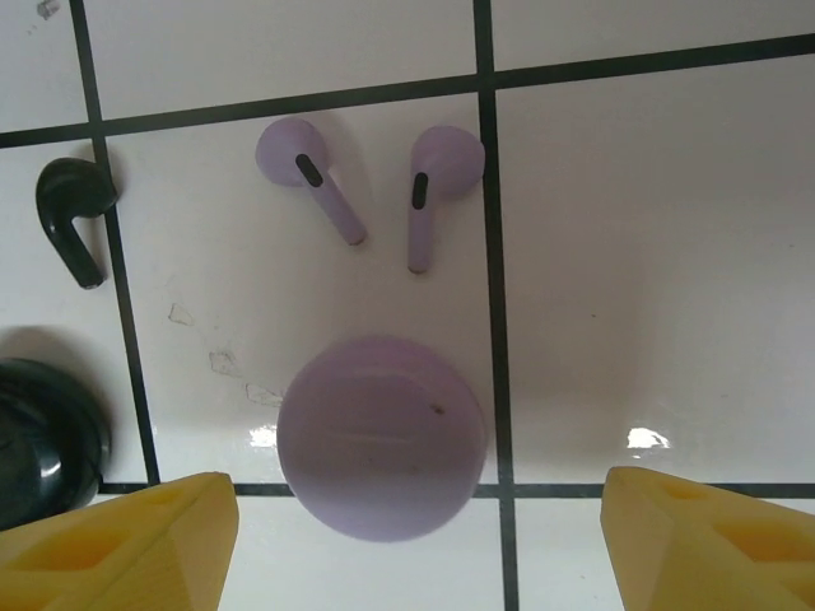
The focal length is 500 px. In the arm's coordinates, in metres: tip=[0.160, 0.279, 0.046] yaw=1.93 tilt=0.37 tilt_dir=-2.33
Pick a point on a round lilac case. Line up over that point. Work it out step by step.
Round lilac case: at (383, 407)
Going straight down, the gripper lands at: (431, 454)
Error right in the picture ≈ -0.010 m
Error up in the picture ≈ 0.011 m
Picture right, in the arm's axes = (cos(yaw), sin(yaw)) = (cos(1.93), sin(1.93)) = (-0.352, 0.936)
Picture up, in the arm's axes = (-sin(yaw), cos(yaw)) = (-0.936, -0.352)
Move = error right × picture right + error up × picture up = -0.010 × (-0.352, 0.936) + 0.011 × (-0.936, -0.352) = (-0.007, -0.013) m
New position = tip + move = (0.160, 0.279) + (-0.007, -0.013) = (0.153, 0.266) m
Distance to move = √((-0.007)² + (-0.013)²) = 0.015 m
Lined up already (within 0.02 m)? 0.015 < 0.02, so yes
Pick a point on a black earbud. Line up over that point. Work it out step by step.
Black earbud: at (74, 211)
Going straight down, the gripper lands at: (431, 454)
Error right in the picture ≈ -0.090 m
Error up in the picture ≈ 0.056 m
Picture right, in the arm's axes = (cos(yaw), sin(yaw)) = (cos(1.93), sin(1.93)) = (-0.352, 0.936)
Picture up, in the arm's axes = (-sin(yaw), cos(yaw)) = (-0.936, -0.352)
Move = error right × picture right + error up × picture up = -0.090 × (-0.352, 0.936) + 0.056 × (-0.936, -0.352) = (-0.021, -0.104) m
New position = tip + move = (0.160, 0.279) + (-0.021, -0.104) = (0.139, 0.175) m
Distance to move = √((-0.021)² + (-0.104)²) = 0.106 m
Lined up already (within 0.02 m)? 0.106 ≥ 0.02, so no
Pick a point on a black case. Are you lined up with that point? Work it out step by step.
Black case: at (38, 439)
Going straight down, the gripper lands at: (431, 454)
Error right in the picture ≈ -0.101 m
Error up in the picture ≈ -0.002 m
Picture right, in the arm's axes = (cos(yaw), sin(yaw)) = (cos(1.93), sin(1.93)) = (-0.352, 0.936)
Picture up, in the arm's axes = (-sin(yaw), cos(yaw)) = (-0.936, -0.352)
Move = error right × picture right + error up × picture up = -0.101 × (-0.352, 0.936) + (-0.002) × (-0.936, -0.352) = (0.037, -0.094) m
New position = tip + move = (0.160, 0.279) + (0.037, -0.094) = (0.197, 0.185) m
Distance to move = √(0.037² + (-0.094)²) = 0.101 m
Lined up (within 0.02 m)? 0.101 ≥ 0.02, so no
